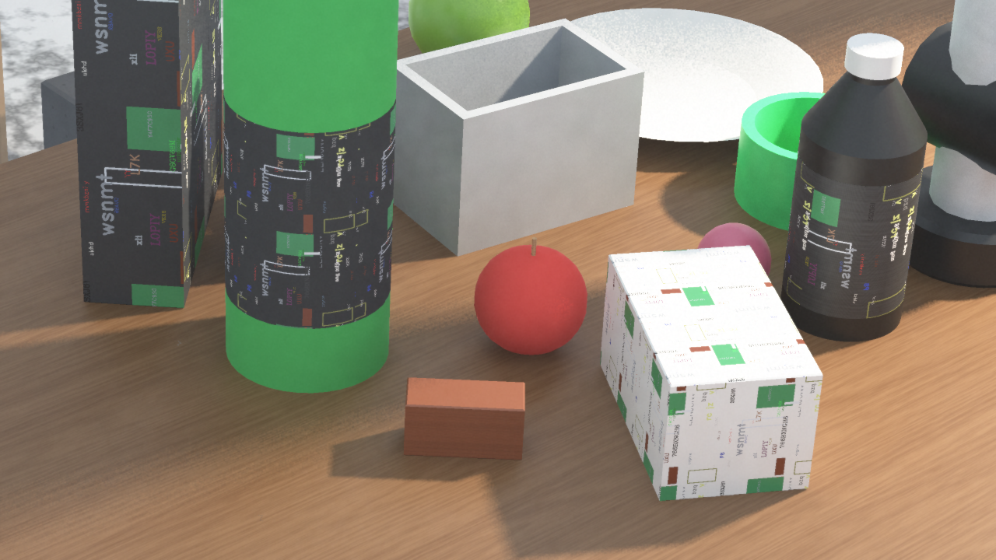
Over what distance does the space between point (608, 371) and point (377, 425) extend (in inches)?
5.15

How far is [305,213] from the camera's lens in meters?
1.334

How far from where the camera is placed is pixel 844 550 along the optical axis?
1293mm

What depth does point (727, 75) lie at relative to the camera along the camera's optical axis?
1.726 metres

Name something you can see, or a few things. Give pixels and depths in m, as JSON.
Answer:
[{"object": "bottle", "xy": [855, 200], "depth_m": 1.412}, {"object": "box", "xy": [709, 372], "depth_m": 1.296}]

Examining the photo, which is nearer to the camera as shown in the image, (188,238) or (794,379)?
(794,379)

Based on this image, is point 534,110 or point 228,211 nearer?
point 228,211

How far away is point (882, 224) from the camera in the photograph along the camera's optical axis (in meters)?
1.421

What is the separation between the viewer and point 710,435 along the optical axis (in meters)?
1.305

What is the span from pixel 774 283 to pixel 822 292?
0.066 metres

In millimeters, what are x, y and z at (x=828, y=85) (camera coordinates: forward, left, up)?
(1729, -217, 128)

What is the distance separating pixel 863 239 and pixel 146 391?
392 millimetres

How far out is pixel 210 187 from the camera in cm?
153.8

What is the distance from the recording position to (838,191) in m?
1.413

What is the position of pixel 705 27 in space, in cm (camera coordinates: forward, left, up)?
(175.9, -13.8, 16.8)

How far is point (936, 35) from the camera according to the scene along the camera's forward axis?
1.499 meters

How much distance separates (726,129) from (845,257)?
24.5cm

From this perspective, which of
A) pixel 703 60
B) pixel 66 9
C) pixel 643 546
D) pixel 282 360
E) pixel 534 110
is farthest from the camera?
pixel 66 9
